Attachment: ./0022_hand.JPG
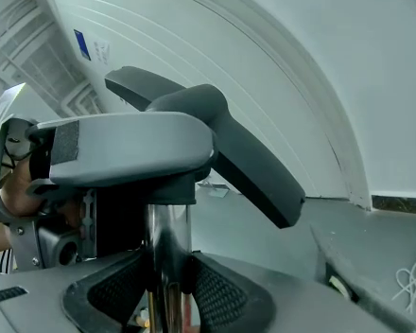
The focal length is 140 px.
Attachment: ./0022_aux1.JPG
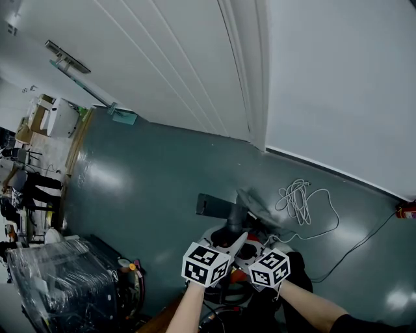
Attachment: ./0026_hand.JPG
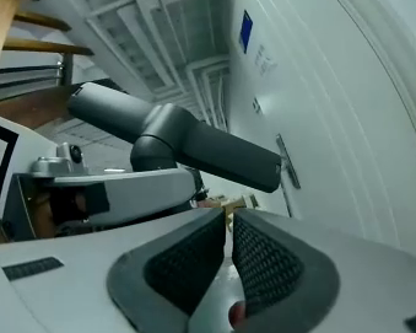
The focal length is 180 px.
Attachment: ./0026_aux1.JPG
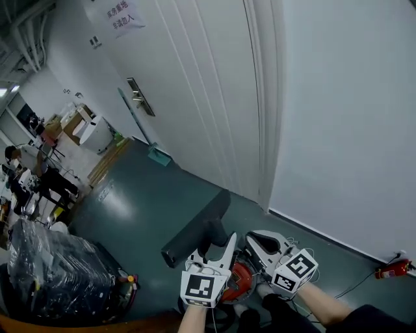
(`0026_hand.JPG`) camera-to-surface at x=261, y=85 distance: 104.2 centimeters
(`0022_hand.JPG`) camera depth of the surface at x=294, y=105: 45.0 centimeters
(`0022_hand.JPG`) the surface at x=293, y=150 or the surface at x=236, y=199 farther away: The surface at x=236, y=199
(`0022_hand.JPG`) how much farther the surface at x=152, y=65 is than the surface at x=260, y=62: 22.7 centimeters
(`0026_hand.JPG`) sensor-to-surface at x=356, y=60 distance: 32.8 centimeters
